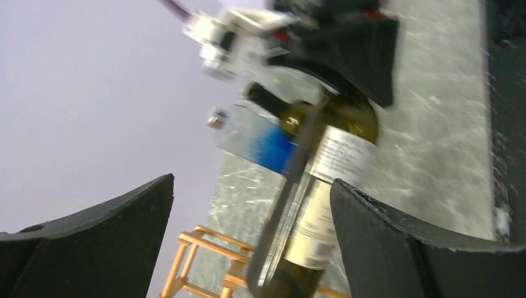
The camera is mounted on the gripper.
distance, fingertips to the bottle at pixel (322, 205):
4.1 in
